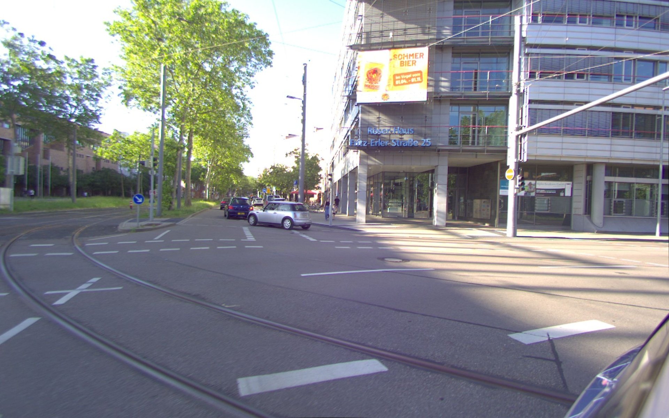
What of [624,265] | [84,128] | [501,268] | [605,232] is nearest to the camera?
[501,268]

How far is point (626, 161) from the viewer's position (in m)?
21.6

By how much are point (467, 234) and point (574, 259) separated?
346 inches

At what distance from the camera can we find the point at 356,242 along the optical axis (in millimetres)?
12542

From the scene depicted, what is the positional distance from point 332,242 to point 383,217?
16385mm

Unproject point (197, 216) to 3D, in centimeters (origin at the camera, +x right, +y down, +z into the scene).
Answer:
(-977, 80, 2544)

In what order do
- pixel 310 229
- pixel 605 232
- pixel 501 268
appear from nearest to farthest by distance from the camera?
pixel 501 268 → pixel 310 229 → pixel 605 232

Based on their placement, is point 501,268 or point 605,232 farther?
point 605,232

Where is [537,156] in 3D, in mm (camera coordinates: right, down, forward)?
(12557, -2807, 20975)

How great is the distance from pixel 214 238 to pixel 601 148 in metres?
22.7

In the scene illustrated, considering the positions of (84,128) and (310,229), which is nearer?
(310,229)

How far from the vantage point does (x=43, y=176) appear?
238ft

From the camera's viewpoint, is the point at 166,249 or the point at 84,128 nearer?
the point at 166,249

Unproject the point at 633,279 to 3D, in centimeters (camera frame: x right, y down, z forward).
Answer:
(607, 144, 692)

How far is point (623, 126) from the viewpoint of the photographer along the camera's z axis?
2117 cm

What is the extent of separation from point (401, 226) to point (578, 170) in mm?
12527

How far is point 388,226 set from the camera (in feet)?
71.8

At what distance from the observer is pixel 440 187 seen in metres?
22.6

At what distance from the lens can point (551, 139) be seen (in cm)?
2088

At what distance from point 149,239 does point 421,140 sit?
1648 centimetres

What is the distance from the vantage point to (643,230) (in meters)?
21.5

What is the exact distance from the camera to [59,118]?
108 feet

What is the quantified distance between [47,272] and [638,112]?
29.0 metres
